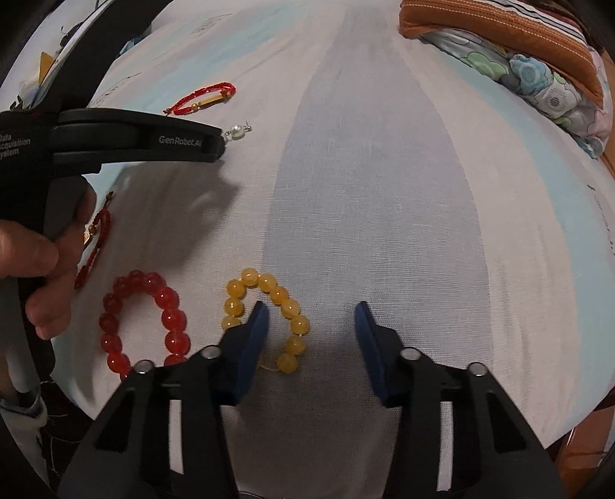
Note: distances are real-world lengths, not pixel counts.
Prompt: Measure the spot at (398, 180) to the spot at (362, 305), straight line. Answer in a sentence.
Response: The direct distance between the spot at (398, 180) and the spot at (362, 305) works out to 9.5 cm.

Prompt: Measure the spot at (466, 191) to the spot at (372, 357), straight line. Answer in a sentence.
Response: The direct distance between the spot at (466, 191) and the spot at (372, 357) works out to 14.9 cm.

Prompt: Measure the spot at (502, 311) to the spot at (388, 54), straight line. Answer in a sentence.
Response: The direct distance between the spot at (502, 311) and the spot at (388, 54) works out to 46.5 cm.

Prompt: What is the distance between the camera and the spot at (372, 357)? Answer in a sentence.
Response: Looking through the camera, the spot at (372, 357) is about 8.4 cm away.

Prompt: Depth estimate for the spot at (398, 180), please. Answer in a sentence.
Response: The camera is separated from the spot at (398, 180) by 15.5 cm.

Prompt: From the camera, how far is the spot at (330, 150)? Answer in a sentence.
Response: The spot at (330, 150) appears at a camera distance of 16.6 cm.

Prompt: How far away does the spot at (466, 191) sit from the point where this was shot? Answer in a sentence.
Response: The spot at (466, 191) sits 15.5 cm from the camera.

